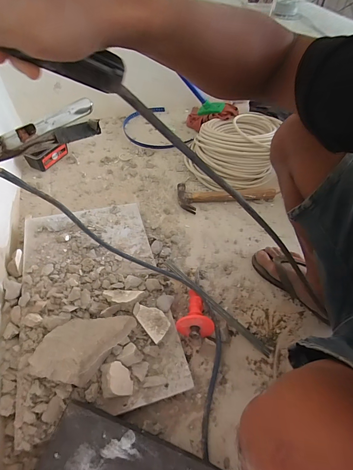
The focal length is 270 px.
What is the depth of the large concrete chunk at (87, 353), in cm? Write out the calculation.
Edge pixels: (30, 373), (134, 319)
True size across the view ≈ 21.1 cm
Apparent size = sqrt((134 - 30)^2 + (373 - 319)^2) = 117 px
Depth = focal length * true size / apparent size = 270 * 21.1 / 117 = 48.7 cm
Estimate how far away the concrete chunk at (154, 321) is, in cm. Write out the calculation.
Edge pixels: (137, 303), (163, 337)
True size across the view ≈ 8.9 cm
Apparent size = sqrt((163 - 137)^2 + (337 - 303)^2) = 43 px
Depth = focal length * true size / apparent size = 270 * 8.9 / 43 = 55.9 cm
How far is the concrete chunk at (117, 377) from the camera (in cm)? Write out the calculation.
Edge pixels: (116, 360), (116, 397)
True size across the view ≈ 6.4 cm
Apparent size = 397 - 360 = 37 px
Depth = focal length * true size / apparent size = 270 * 6.4 / 37 = 46.7 cm
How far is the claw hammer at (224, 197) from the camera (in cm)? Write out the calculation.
Edge pixels: (176, 187), (277, 193)
True size across the view ≈ 31.8 cm
Apparent size = sqrt((277 - 176)^2 + (193 - 187)^2) = 101 px
Depth = focal length * true size / apparent size = 270 * 31.8 / 101 = 85.0 cm
